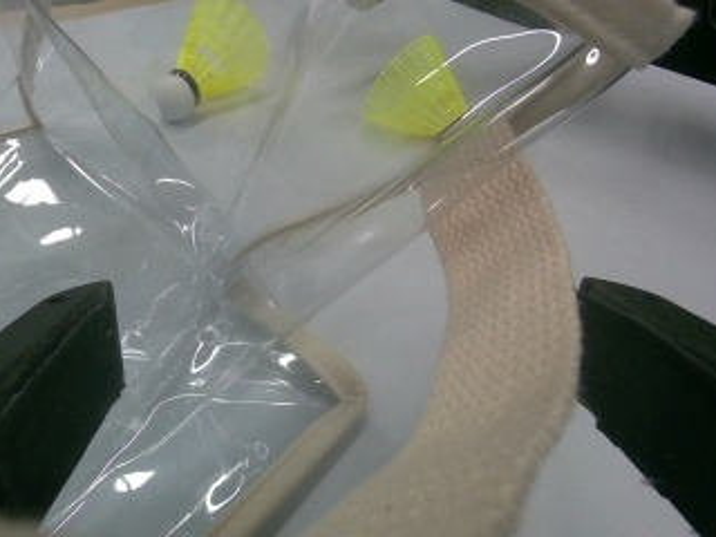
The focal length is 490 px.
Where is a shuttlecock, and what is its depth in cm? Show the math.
Position in the image: (222, 57)
Endpoints: (182, 49), (249, 84)
Size in the image = sqrt((249 - 182)^2 + (84 - 49)^2) = 76 px
Physical size ≈ 4.8 cm
Distance from the camera = focal length * physical size / size in the image = 490 * 4.8 / 76 = 30.9 cm
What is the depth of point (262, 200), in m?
0.25
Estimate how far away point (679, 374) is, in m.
0.07
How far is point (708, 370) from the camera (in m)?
0.06
